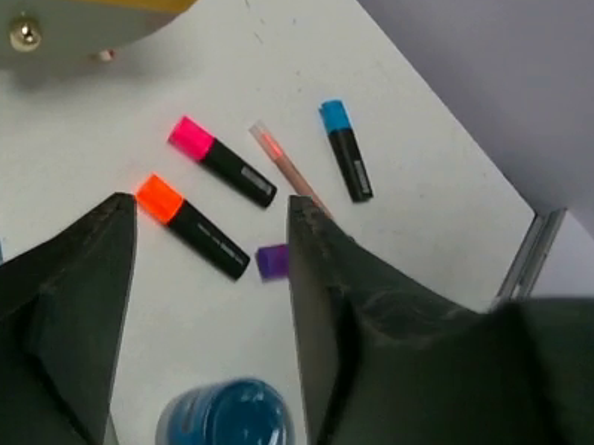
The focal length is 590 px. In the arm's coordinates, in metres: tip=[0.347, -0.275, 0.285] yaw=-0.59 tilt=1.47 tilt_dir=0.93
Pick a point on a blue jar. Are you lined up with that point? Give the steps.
Blue jar: at (222, 433)
Where the gripper would land if it went straight down: (0, 380)
Gap right in the picture ≈ 0.116 m
Gap up in the picture ≈ -0.028 m
Picture right, in the arm's axes = (cos(yaw), sin(yaw)) = (cos(-0.59), sin(-0.59)) = (0.831, -0.556)
Picture up, in the arm's axes = (-sin(yaw), cos(yaw)) = (0.556, 0.831)
Move = gap right × picture right + gap up × picture up = 0.116 × (0.831, -0.556) + (-0.028) × (0.556, 0.831) = (0.081, -0.088) m
New position = tip + move = (0.347, -0.275) + (0.081, -0.088) = (0.428, -0.363) m
Length of the move = √(0.081² + (-0.088)²) = 0.120 m
Lined up (within 0.02 m)? 0.120 ≥ 0.02, so no
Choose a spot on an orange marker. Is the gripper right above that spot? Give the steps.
Orange marker: at (157, 195)
Where the gripper would land if it went straight down: (0, 380)
Gap right in the picture ≈ 0.082 m
Gap up in the picture ≈ 0.139 m
Picture right, in the arm's axes = (cos(yaw), sin(yaw)) = (cos(-0.59), sin(-0.59)) = (0.831, -0.556)
Picture up, in the arm's axes = (-sin(yaw), cos(yaw)) = (0.556, 0.831)
Move = gap right × picture right + gap up × picture up = 0.082 × (0.831, -0.556) + 0.139 × (0.556, 0.831) = (0.145, 0.070) m
New position = tip + move = (0.347, -0.275) + (0.145, 0.070) = (0.492, -0.205) m
Length of the move = √(0.145² + 0.070²) = 0.161 m
Lined up (within 0.02 m)? 0.161 ≥ 0.02, so no
